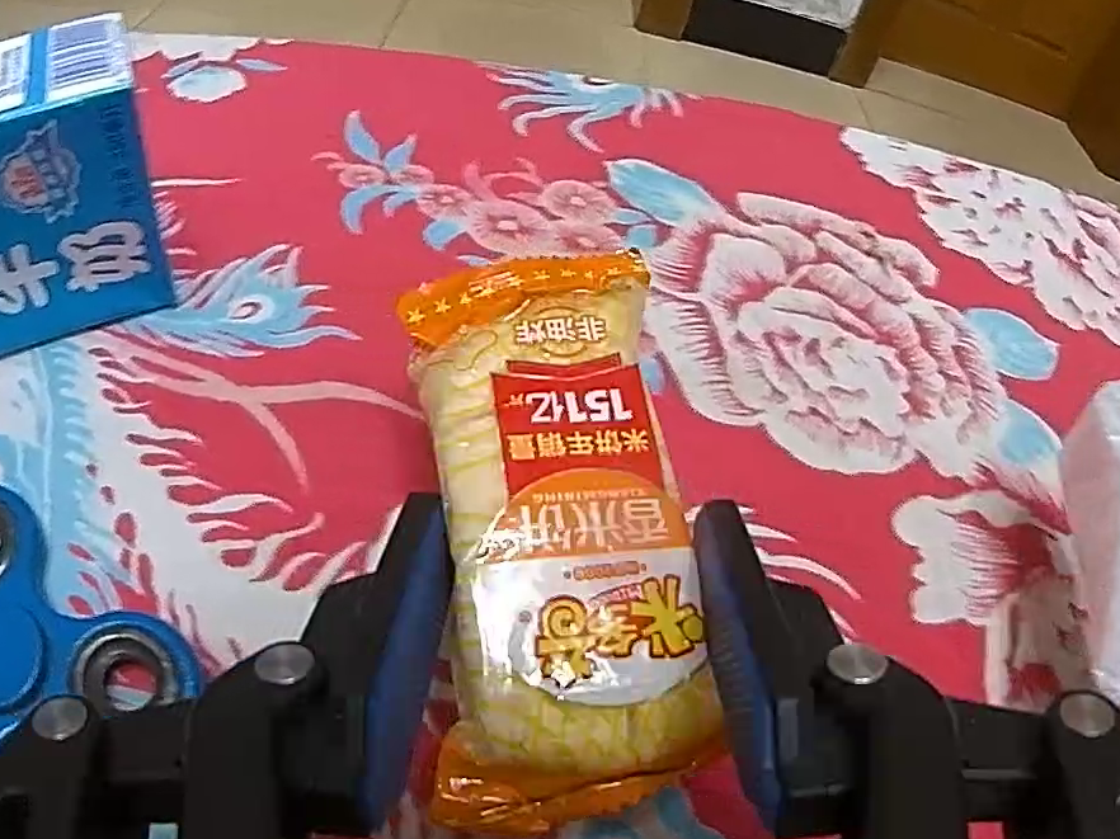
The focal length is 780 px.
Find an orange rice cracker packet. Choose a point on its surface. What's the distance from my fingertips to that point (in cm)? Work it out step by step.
Where the fingertips would meet: at (580, 519), depth ≈ 13.1 cm
Orange rice cracker packet: at (587, 700), depth ≈ 9.8 cm
Ahead = object depth − fingertip depth = 9.8 − 13.1 = -3.3 cm
Right of the fingertips ≈ 0.1 cm
Down from the fingertips ≈ 1.8 cm
Total distance = √(ahead² + right² + down²) = √((-3.3)² + 0.1² + 1.8²) = 3.8 cm
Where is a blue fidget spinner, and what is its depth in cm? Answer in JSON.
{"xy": [8, 654], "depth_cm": 10.0}
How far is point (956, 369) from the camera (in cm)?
21.9
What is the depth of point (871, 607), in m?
0.158
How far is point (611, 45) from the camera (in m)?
1.519
